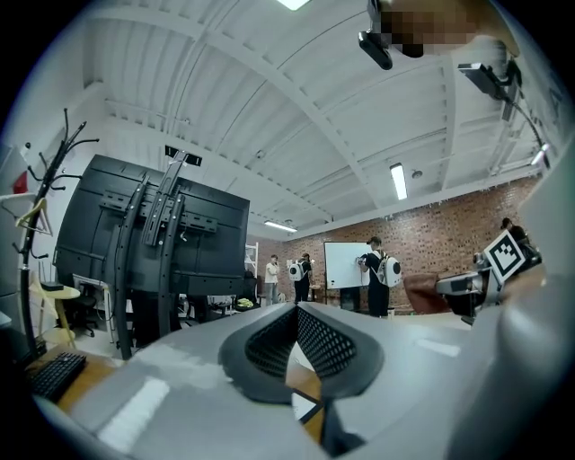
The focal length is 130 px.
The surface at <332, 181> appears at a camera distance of 2.61 meters.
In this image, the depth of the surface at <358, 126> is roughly 1.40 meters.
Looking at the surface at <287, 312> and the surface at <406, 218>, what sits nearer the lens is the surface at <287, 312>.
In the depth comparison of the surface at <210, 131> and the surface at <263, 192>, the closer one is the surface at <210, 131>.
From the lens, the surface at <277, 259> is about 4.20 meters away.
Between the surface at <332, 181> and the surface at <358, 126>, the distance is 1.26 meters.
